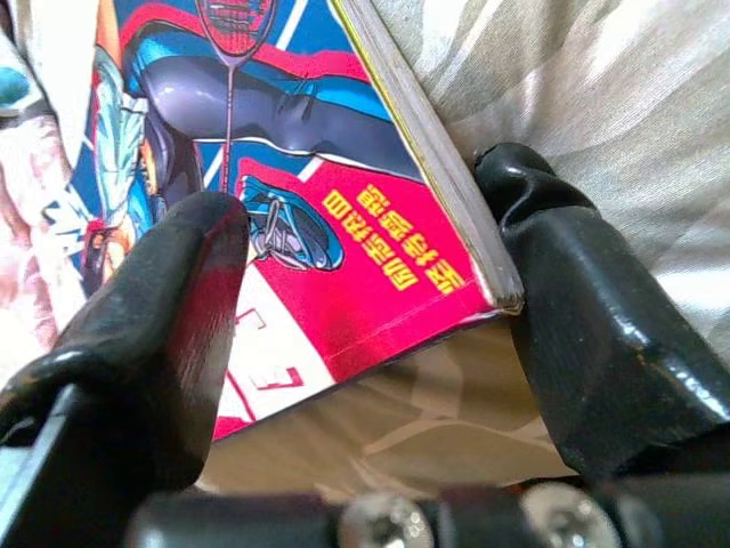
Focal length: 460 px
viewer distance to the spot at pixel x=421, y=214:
8.6 cm.
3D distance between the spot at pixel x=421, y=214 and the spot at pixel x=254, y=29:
6.4 cm.
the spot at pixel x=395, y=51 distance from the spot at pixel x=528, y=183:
3.8 cm.
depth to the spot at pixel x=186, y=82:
13.2 cm.
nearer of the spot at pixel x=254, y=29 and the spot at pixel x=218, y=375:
The spot at pixel x=218, y=375.
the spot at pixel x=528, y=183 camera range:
8.1 cm.
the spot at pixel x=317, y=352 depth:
11.5 cm.
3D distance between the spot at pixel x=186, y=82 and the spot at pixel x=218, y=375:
9.4 cm.
